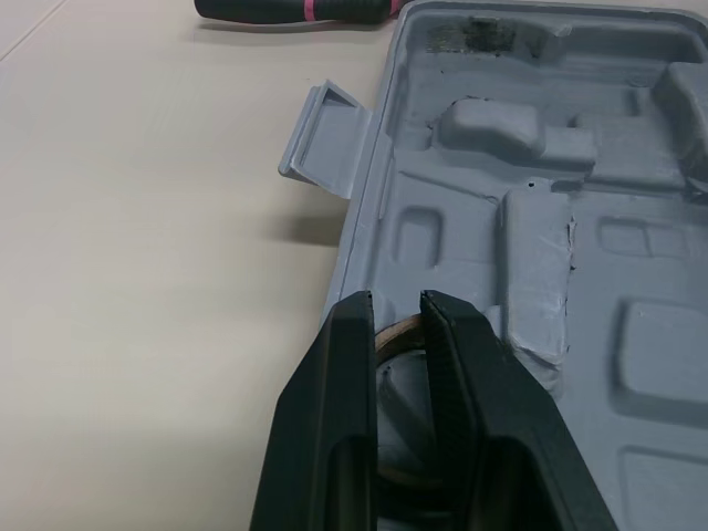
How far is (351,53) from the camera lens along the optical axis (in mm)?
195

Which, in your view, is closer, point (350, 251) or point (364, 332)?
point (364, 332)

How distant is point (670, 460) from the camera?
0.091 m

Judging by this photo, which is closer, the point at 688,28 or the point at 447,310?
the point at 447,310

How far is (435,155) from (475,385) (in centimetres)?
9.6

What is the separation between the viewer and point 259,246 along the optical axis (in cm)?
13.0

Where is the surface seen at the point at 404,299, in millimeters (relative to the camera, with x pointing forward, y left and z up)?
(114, -12, -9)

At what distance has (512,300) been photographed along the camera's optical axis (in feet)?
0.353

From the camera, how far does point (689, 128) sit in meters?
0.143

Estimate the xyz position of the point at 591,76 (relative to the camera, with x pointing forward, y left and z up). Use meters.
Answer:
(0.171, -0.093, 0.074)

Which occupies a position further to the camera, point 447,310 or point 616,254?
point 616,254

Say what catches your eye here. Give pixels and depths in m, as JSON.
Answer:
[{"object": "tape roll", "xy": [397, 328], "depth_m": 0.101}]

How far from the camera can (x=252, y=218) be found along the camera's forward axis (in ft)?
0.448

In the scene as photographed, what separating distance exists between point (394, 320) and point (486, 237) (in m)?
0.038

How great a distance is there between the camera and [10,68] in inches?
7.81

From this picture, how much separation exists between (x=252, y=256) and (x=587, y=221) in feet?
0.326

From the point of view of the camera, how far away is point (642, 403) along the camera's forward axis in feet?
0.320
